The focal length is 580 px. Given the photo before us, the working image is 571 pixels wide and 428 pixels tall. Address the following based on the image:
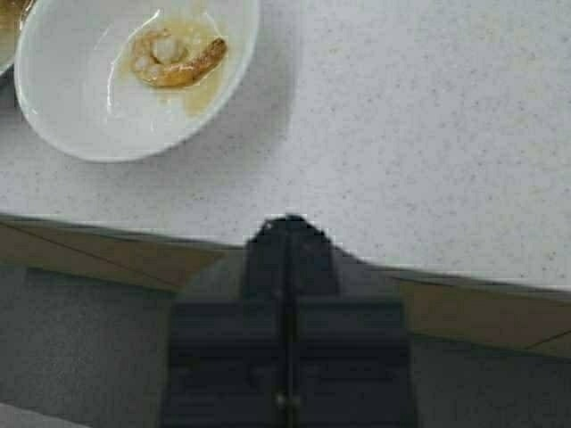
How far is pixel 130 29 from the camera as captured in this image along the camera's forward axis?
1.173 ft

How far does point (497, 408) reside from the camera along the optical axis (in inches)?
45.65

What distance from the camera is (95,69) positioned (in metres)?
0.352

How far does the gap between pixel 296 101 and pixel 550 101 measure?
140 mm

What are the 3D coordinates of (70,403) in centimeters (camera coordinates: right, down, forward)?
(-52.9, 45.1, 126.1)

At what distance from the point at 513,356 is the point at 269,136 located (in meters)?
1.017

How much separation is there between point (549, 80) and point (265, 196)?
0.167 metres

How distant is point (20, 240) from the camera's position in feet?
2.355

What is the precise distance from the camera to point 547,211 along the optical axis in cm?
29.3

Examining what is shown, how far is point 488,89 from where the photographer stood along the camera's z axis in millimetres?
314

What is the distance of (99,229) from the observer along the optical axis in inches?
13.66

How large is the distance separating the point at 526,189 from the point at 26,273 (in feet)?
4.423

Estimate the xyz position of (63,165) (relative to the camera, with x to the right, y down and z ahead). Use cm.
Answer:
(-15.2, -2.1, 35.3)

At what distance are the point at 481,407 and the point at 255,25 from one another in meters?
1.074

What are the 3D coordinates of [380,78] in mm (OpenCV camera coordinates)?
(40, -69, 326)

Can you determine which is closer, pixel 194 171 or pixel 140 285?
pixel 194 171

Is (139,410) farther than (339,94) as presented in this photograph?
Yes

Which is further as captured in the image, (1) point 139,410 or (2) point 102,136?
(1) point 139,410

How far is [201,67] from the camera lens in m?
0.331

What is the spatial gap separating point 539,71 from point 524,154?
49 millimetres

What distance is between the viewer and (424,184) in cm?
30.7
